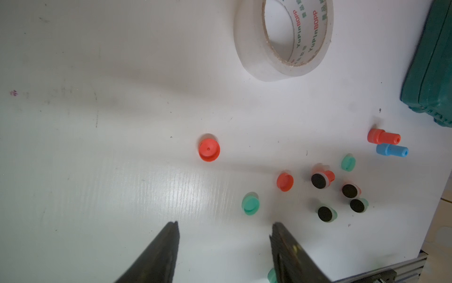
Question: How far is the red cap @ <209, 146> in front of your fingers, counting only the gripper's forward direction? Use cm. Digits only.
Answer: 10.6

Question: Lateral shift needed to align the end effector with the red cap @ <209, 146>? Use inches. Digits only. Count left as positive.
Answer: +0.8

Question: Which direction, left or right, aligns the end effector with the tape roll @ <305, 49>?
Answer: right

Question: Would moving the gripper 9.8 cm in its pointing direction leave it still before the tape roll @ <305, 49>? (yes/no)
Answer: Yes

